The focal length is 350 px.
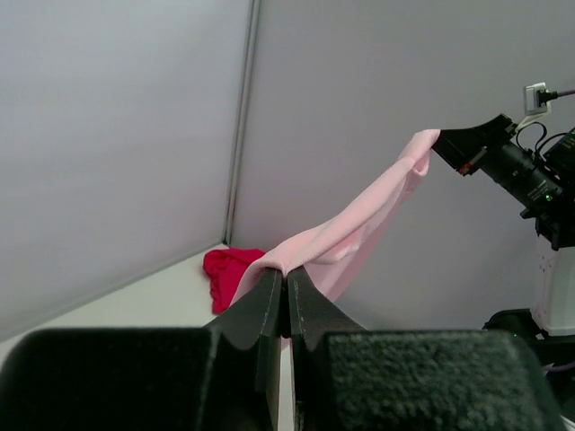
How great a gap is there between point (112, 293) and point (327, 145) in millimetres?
742

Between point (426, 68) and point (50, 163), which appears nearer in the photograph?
point (50, 163)

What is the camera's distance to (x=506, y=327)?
2.139 ft

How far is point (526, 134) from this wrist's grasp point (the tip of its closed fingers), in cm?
79.1

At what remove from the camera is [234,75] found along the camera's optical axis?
107.9 cm

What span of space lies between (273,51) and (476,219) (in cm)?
73.9

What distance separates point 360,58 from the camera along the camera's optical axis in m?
0.910

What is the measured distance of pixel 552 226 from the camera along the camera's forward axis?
0.519m

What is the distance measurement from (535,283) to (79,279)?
102.6 centimetres

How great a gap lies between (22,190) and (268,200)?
688 mm

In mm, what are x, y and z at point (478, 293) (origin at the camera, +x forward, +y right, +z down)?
(895, 484, 184)

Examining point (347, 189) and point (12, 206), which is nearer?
point (12, 206)

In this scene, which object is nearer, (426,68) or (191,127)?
(426,68)

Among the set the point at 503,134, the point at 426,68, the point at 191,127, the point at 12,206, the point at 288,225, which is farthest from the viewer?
the point at 288,225

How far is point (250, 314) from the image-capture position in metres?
0.085

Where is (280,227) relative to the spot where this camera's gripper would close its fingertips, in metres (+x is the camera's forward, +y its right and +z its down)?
(1.068, -0.028, 0.005)

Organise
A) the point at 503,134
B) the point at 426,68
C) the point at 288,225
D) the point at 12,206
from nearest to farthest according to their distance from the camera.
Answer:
1. the point at 503,134
2. the point at 12,206
3. the point at 426,68
4. the point at 288,225

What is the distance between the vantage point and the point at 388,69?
34.58 inches

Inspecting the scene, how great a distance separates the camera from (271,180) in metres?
1.182

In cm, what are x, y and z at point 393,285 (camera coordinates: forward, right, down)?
(102.6, 30.5, 18.6)

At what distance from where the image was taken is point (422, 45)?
0.821 m

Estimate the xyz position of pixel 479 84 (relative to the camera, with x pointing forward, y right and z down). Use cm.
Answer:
(77.8, 42.3, -30.4)

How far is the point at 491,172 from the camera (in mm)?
526

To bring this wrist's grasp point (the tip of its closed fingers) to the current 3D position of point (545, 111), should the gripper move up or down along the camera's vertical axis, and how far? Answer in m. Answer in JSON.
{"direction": "up", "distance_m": 0.169}

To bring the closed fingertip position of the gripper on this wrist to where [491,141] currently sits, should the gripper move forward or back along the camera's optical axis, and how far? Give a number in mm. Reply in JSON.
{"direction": "forward", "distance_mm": 364}

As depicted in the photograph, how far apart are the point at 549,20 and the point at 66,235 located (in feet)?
3.741

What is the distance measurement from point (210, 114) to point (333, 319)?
3.510ft
